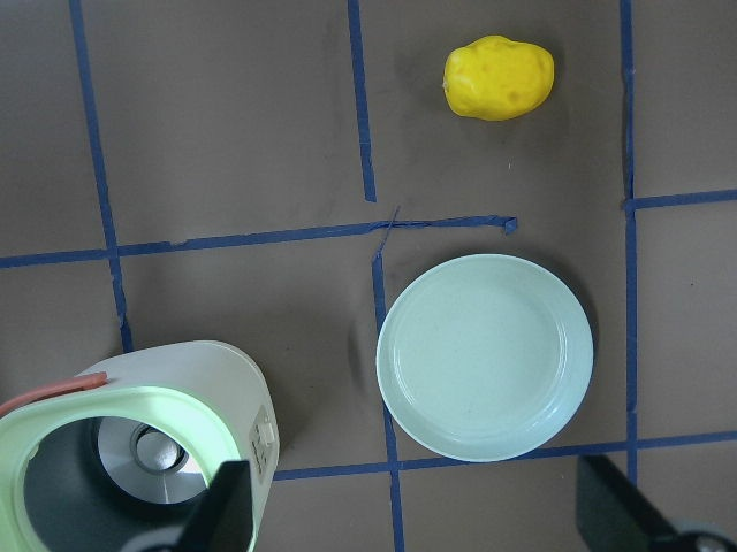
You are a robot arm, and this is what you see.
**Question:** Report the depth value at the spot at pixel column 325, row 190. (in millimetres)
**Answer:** About 488 millimetres.

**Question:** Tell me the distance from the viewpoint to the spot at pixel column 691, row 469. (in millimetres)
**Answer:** About 532 millimetres.

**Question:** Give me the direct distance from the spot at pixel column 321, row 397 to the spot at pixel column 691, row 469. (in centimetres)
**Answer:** About 37.8 centimetres.

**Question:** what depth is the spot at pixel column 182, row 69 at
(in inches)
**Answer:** About 18.5 inches.

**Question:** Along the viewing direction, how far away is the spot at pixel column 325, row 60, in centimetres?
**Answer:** About 46.9 centimetres.

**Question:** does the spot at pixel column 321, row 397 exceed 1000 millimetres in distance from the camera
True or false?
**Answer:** False.

